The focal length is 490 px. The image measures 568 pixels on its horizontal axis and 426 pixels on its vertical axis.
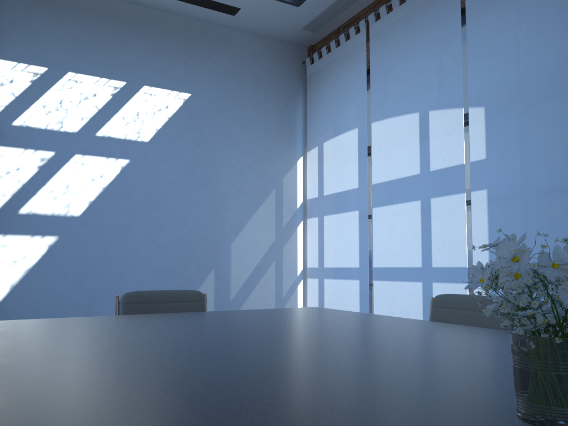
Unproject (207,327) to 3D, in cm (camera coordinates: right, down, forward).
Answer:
(-31, 39, 203)

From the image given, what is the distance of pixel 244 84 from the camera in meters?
6.07

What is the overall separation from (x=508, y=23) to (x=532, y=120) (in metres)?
0.82

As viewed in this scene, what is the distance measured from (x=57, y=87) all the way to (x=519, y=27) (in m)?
4.29

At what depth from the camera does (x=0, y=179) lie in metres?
4.71

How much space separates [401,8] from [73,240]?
13.2 ft

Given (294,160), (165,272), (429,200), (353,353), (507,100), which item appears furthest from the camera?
(294,160)

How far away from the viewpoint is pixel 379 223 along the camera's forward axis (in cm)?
505

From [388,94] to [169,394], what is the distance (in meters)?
4.59

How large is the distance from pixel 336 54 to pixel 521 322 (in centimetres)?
547

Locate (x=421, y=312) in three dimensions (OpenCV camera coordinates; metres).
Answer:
(1.26, 0.73, 4.50)

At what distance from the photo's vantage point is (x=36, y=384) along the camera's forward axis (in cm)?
103

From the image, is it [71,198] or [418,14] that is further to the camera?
[71,198]

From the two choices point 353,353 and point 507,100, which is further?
point 507,100

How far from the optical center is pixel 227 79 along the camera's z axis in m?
5.96

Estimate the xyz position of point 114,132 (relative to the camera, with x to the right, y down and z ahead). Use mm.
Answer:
(-1814, -1074, 5261)

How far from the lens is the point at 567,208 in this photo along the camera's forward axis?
11.0ft

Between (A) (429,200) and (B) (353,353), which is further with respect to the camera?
(A) (429,200)

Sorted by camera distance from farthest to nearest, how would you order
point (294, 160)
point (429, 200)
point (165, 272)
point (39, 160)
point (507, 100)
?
point (294, 160)
point (165, 272)
point (39, 160)
point (429, 200)
point (507, 100)

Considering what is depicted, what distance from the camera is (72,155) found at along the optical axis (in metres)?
5.04

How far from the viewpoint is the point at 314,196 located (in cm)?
615

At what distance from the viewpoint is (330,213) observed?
5.82m

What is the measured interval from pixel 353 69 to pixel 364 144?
36.1 inches
